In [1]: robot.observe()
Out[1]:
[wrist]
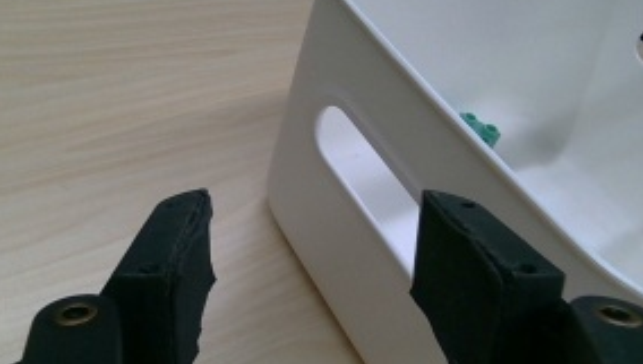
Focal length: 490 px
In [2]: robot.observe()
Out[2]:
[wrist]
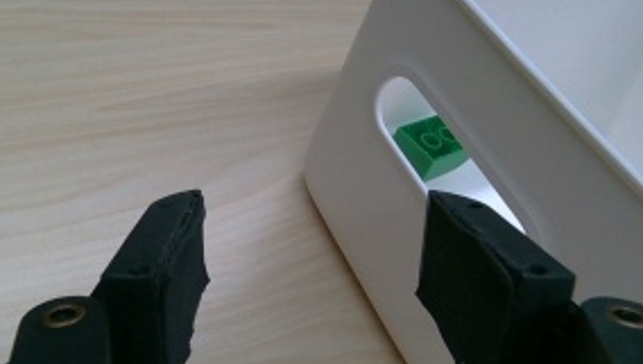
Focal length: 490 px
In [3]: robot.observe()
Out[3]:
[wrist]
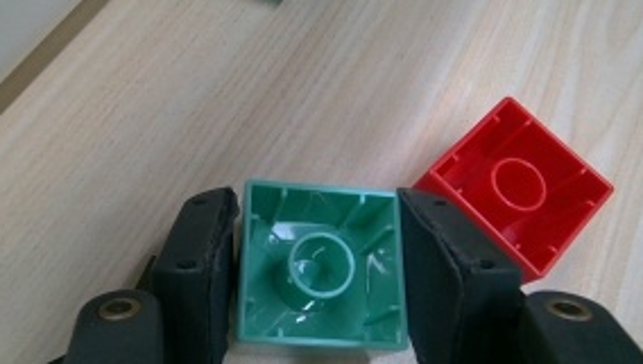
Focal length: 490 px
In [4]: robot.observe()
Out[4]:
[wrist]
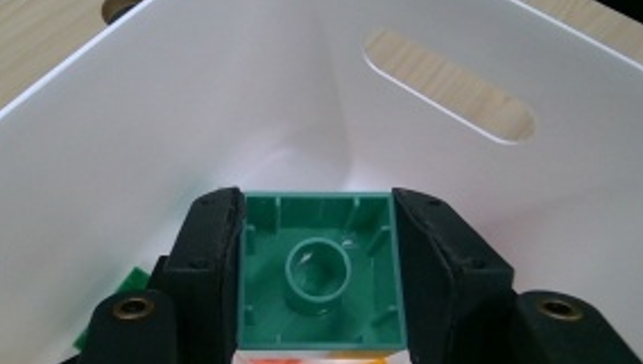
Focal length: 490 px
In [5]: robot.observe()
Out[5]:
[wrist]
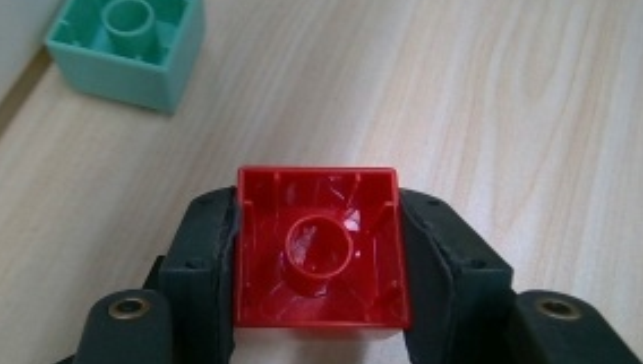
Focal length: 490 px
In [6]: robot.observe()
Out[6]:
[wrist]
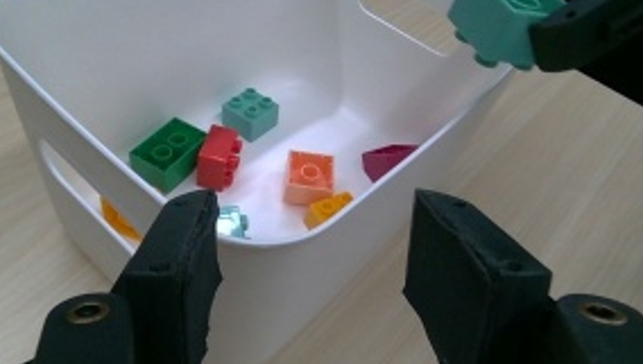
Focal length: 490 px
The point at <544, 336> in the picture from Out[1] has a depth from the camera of 0.074 m.
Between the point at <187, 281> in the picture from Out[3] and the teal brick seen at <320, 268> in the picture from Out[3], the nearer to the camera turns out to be the point at <187, 281> in the picture from Out[3].
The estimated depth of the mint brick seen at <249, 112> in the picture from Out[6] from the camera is 0.366 m.
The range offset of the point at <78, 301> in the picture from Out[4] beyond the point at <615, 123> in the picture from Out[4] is 0.033 m.
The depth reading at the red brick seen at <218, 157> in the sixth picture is 0.316 m.
